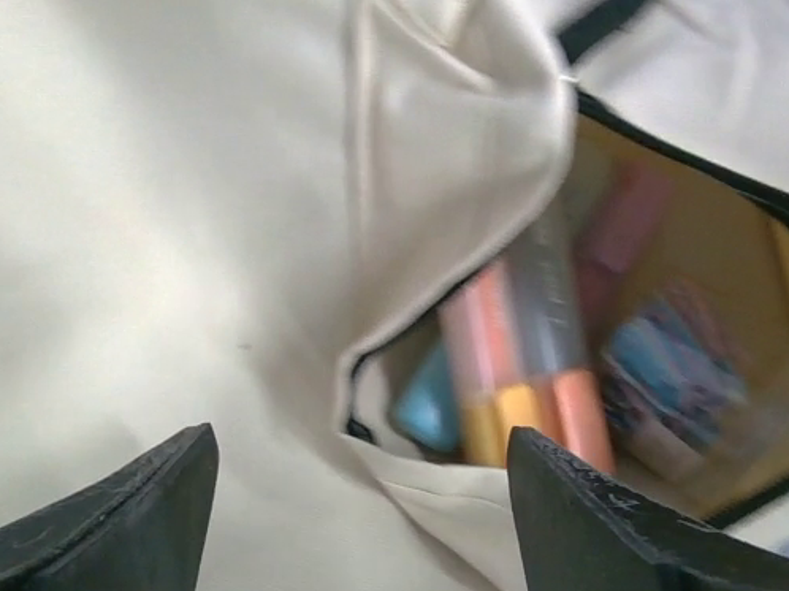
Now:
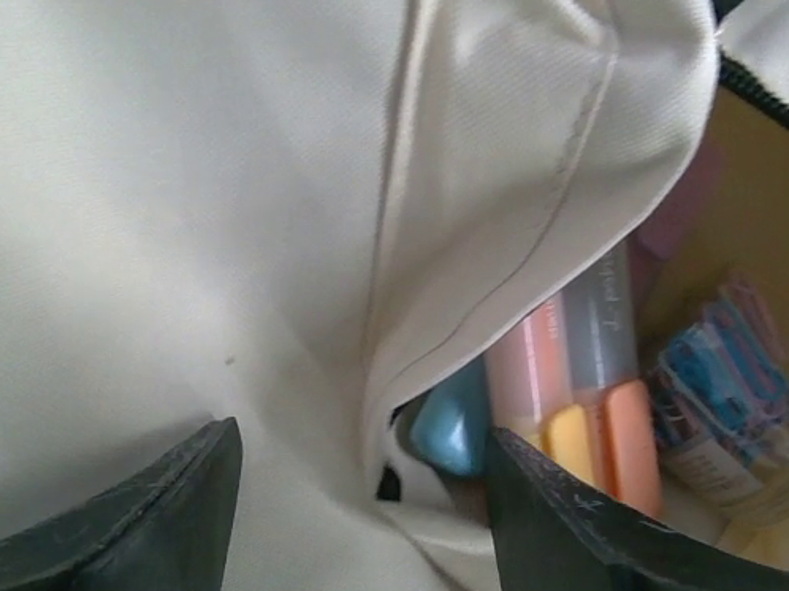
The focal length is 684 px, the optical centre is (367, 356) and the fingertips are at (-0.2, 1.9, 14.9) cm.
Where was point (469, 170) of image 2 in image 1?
[411, 190]
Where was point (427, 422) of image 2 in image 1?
[407, 402]
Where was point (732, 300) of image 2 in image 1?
[668, 301]
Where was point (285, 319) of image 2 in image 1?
[290, 313]
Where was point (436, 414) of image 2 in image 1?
[413, 395]
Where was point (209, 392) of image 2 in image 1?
[224, 372]
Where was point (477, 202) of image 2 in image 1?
[421, 215]
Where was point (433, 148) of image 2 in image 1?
[384, 177]
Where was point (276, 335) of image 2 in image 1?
[282, 326]
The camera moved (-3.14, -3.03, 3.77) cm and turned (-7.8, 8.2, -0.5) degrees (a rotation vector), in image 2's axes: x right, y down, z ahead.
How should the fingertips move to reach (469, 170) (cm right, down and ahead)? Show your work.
Same point in image 1: (411, 190)
Lens distortion: small
With the camera's turn undone = (411, 190) rotated by (7.8, -8.2, 0.5) degrees = (314, 87)
Disparity in x = 314 - 469 = -155 px
Pixels from centre = 314 - 367 = -53 px
Depth = (focal length · move right - pixels from centre · move ahead) / disparity = (684 · (-3.14) - (-53) · 3.77) / (-155) = (-2147.76 - (-199.81)) / (-155) = -1947.95 / (-155) = 12.6 cm
Right of the camera = (x - centre x) · depth / focal length = (469 - 367) · 12.6 / 684 = 1.9 cm
Down from the camera = (y - centre y) · depth / focal length = (170 - 356) · 12.6 / 684 = -3.4 cm
Offset = (right, down, depth) - fingertips = (1.9, -3.4, 12.6) - (-0.2, 1.9, 14.9) = (2.1, -5.3, -2.3) cm
Between the fingers? no
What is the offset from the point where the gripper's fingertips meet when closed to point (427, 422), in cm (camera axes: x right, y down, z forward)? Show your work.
Same point in image 1: (407, 402)
Lens distortion: small
With the camera's turn undone = (407, 402) rotated by (7.8, -8.2, 0.5) degrees = (309, 308)
Disparity in x = 309 - 427 = -118 px
Pixels from centre = 309 - 367 = -58 px
Depth = (focal length · move right - pixels from centre · move ahead) / disparity = (684 · (-3.14) - (-58) · 3.77) / (-118) = (-2147.76 - (-218.66)) / (-118) = -1929.1 / (-118) = 16.3 cm
Right of the camera = (x - centre x) · depth / focal length = (427 - 367) · 16.3 / 684 = 1.4 cm
Down from the camera = (y - centre y) · depth / focal length = (422 - 356) · 16.3 / 684 = 1.6 cm
Offset = (right, down, depth) - fingertips = (1.4, 1.6, 16.3) - (-0.2, 1.9, 14.9) = (1.6, -0.3, 1.4) cm
Between the fingers? maybe
